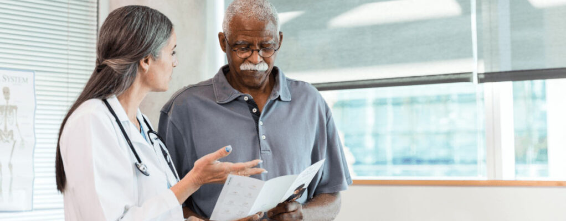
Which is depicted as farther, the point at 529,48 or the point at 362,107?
the point at 362,107

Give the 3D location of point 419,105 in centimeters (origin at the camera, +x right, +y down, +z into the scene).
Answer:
(82, -3, 311)

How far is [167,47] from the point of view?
1.43 meters

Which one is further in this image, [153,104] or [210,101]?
[153,104]

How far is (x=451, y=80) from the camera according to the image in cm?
293

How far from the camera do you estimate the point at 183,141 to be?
177 cm

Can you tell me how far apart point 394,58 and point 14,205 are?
2354 millimetres

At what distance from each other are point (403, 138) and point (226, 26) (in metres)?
1.70

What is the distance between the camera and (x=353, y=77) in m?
3.19

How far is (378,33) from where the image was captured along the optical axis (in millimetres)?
3143

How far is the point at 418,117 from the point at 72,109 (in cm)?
228

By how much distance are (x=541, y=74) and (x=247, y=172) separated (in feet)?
6.60

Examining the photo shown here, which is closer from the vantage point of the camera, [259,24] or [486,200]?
[259,24]

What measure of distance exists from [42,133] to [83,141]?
216 cm

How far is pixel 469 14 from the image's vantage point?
2.92 m

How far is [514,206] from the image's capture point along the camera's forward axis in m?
2.69

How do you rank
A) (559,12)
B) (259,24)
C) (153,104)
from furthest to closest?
(153,104), (559,12), (259,24)

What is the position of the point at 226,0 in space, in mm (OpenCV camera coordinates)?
(-407, -791, 3695)

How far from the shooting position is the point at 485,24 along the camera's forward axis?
287 centimetres

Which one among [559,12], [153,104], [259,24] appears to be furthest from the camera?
[153,104]

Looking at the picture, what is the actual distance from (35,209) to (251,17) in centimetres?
206

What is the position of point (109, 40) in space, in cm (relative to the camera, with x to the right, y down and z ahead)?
(-44, -18, 131)

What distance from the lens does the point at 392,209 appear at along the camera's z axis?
294 cm
